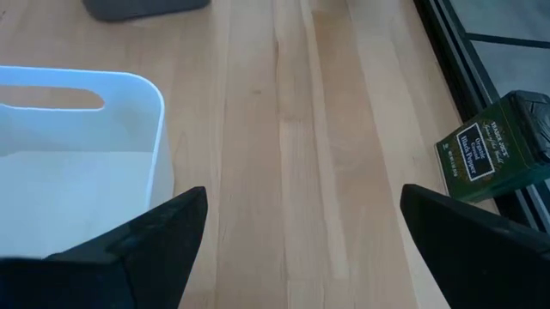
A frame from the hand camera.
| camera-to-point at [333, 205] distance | 221 millimetres. |
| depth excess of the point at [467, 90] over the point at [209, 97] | 40 millimetres. |
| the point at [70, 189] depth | 191 millimetres. |
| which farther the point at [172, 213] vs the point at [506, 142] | The point at [506, 142]. |
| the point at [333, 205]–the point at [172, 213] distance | 163 millimetres. |
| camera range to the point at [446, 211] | 82 millimetres. |
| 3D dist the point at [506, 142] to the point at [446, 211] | 161 millimetres. |
